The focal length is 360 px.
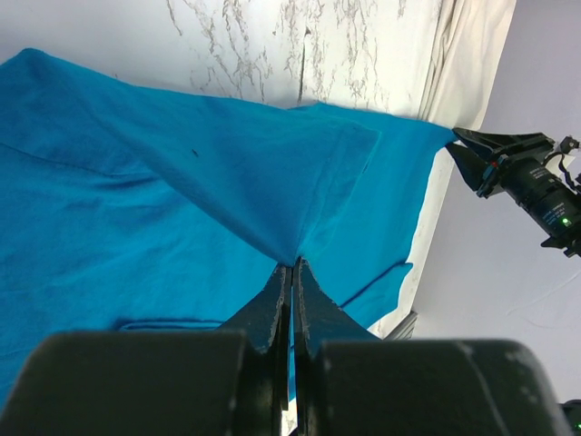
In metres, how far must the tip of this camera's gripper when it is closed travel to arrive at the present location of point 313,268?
0.258

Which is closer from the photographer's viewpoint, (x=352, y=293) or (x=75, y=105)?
(x=75, y=105)

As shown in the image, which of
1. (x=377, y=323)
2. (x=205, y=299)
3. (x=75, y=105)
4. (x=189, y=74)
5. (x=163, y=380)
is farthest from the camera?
(x=377, y=323)

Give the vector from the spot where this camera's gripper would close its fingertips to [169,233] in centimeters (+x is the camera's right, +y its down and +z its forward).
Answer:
(-8.2, -0.9, 8.6)

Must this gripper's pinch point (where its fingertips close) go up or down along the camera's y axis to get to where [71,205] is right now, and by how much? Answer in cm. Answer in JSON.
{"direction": "up", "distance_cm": 2.6}

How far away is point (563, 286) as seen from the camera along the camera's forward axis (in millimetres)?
701

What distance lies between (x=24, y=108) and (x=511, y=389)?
0.642 ft

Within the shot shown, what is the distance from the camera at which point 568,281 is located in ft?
2.274

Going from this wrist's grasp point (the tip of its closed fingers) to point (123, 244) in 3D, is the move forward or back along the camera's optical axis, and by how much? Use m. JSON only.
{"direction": "forward", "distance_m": 0.064}

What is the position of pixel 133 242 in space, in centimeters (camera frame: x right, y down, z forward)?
(-9.9, 1.4, 21.8)

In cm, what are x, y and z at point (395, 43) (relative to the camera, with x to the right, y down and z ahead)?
(10.7, -18.9, 38.0)

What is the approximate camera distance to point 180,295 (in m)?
0.260

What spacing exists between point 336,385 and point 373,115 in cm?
38.9

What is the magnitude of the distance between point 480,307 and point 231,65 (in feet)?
2.644

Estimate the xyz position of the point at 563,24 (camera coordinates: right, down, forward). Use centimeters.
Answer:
(46.5, -33.9, 61.3)

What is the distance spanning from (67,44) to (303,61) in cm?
17.1

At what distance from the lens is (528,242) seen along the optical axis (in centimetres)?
72.1

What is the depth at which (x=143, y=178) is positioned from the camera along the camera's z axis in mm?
205

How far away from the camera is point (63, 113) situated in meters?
0.165

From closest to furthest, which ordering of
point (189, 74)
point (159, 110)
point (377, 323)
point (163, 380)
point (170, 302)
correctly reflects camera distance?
point (163, 380) → point (159, 110) → point (189, 74) → point (170, 302) → point (377, 323)

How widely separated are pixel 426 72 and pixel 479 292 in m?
0.553

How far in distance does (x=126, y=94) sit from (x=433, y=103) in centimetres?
41.9

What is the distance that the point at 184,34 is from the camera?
201mm

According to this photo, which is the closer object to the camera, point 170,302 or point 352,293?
point 170,302

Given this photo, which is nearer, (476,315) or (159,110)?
(159,110)

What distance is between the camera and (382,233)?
1.752 ft

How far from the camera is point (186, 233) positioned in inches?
9.70
